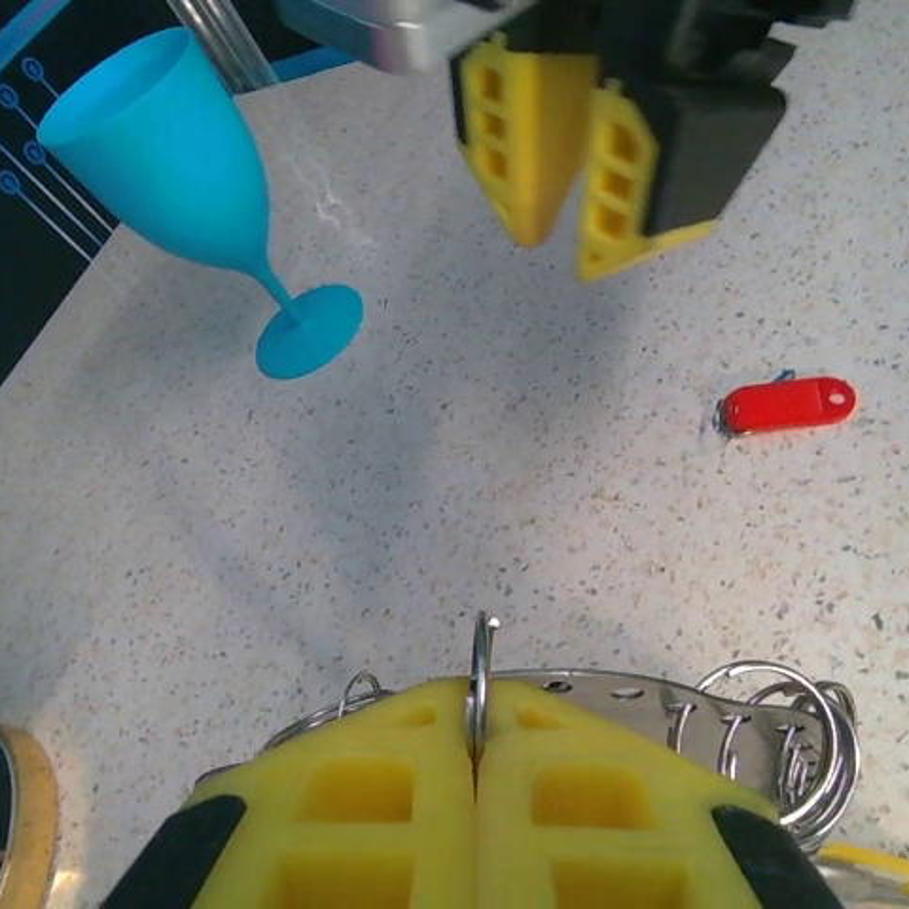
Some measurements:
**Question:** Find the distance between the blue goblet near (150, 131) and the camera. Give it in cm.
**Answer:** 30.8 cm.

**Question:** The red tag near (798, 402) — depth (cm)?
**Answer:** 28.5 cm.

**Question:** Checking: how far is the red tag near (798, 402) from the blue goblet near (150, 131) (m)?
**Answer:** 0.287 m.

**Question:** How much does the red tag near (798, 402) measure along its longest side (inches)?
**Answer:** 2.0 in.

